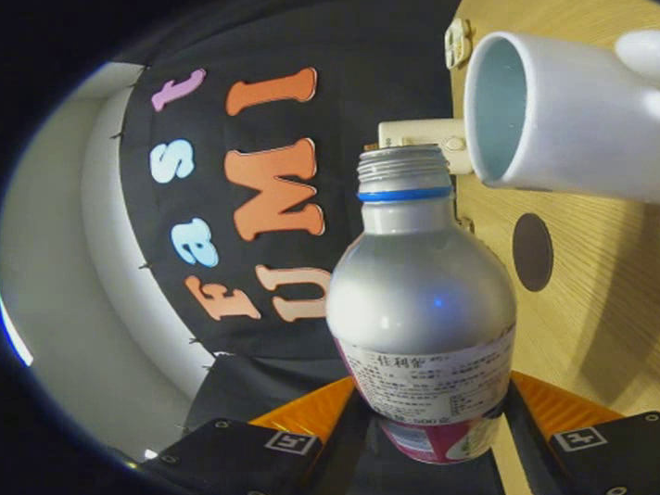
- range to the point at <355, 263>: 9.4 cm
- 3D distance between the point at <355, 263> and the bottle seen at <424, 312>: 2.8 cm
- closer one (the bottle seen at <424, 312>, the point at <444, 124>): The bottle seen at <424, 312>
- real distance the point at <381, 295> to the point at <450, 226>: 3.3 cm
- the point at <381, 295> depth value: 8.3 cm
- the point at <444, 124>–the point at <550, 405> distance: 43.3 cm
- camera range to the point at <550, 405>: 7.5 cm
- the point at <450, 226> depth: 8.9 cm
